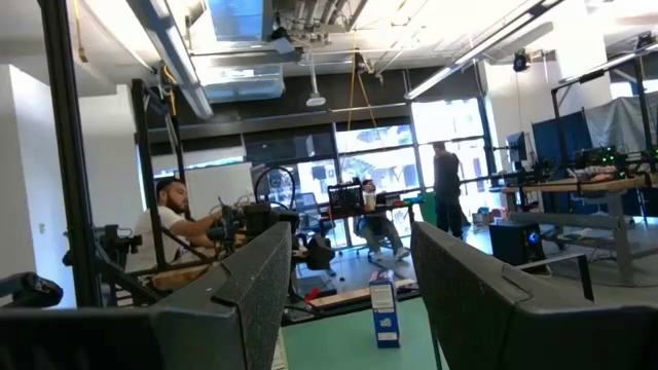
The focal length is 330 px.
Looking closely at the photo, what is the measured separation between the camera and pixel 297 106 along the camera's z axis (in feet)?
13.10

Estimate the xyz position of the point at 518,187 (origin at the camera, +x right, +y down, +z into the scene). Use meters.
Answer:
(1.813, 0.025, 3.139)

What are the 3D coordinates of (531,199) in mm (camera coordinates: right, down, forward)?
(2022, 148, 3285)

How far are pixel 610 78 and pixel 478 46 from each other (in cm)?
129.7

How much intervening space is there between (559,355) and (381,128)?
13.995ft

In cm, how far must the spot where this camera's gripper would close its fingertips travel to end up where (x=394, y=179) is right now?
413.1

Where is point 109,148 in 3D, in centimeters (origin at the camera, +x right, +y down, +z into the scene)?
(-209.0, -35.0, 317.9)

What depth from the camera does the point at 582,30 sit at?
3603 mm

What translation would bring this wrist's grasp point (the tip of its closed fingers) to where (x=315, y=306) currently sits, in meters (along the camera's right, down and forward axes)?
(-0.039, 0.267, 0.673)

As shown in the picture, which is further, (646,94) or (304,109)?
(304,109)

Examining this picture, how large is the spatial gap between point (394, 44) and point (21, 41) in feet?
10.67

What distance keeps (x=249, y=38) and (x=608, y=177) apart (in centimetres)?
296.5

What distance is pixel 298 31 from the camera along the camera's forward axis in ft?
9.42

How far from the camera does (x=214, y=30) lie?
2.62m

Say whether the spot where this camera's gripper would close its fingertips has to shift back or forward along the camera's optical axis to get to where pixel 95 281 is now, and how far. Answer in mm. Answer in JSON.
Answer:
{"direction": "forward", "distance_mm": 485}

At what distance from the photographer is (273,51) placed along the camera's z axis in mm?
3104

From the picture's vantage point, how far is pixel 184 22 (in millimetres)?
2616

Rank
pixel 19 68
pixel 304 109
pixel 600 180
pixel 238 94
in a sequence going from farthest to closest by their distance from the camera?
1. pixel 304 109
2. pixel 238 94
3. pixel 19 68
4. pixel 600 180

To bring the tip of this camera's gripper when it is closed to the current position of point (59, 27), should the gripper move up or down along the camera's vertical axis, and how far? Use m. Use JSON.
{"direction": "up", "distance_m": 0.315}

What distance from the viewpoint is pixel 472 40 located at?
3741mm

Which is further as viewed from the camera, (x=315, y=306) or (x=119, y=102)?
(x=119, y=102)

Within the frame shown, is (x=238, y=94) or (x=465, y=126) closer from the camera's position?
(x=238, y=94)

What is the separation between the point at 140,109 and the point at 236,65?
1502 mm

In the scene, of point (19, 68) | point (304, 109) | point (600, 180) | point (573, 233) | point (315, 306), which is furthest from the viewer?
point (304, 109)

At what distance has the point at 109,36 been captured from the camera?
2.71m

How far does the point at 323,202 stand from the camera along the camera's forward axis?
387.1cm

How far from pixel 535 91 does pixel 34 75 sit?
512.3 cm
